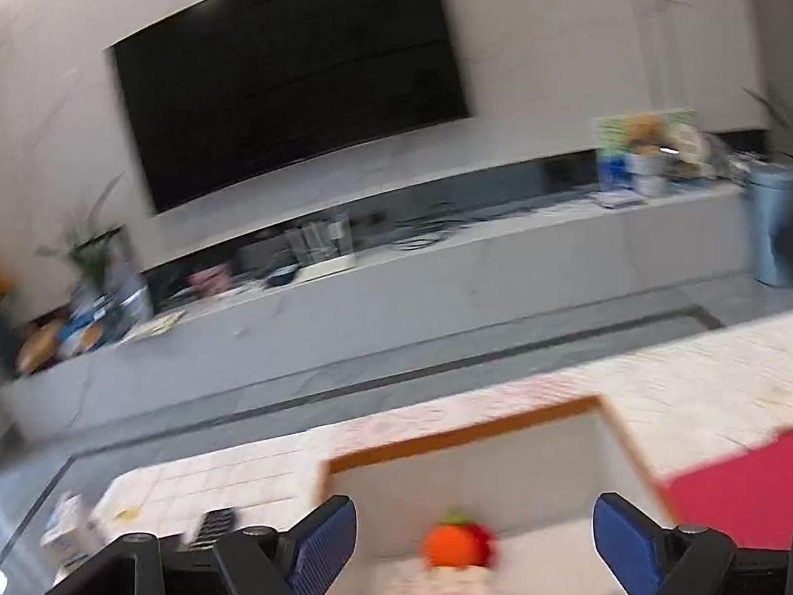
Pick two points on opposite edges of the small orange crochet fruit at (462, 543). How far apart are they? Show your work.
Real size ≈ 5.3 cm
Edges: (422, 542), (493, 545)
Size in the image = √((493 − 422)² + (545 − 542)²) = 71 px
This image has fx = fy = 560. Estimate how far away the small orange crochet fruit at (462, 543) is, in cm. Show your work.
Distance from the camera = focal length × real size ÷ size in the image = 560 × 5.3 ÷ 71 = 41.8 cm
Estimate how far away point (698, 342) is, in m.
0.66
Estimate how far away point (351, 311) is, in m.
1.76
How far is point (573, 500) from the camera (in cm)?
43.1
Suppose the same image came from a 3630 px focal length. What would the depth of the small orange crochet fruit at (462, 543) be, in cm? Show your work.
Distance from the camera = focal length × real size ÷ size in the image = 3630 × 5.3 ÷ 71 = 271.0 cm
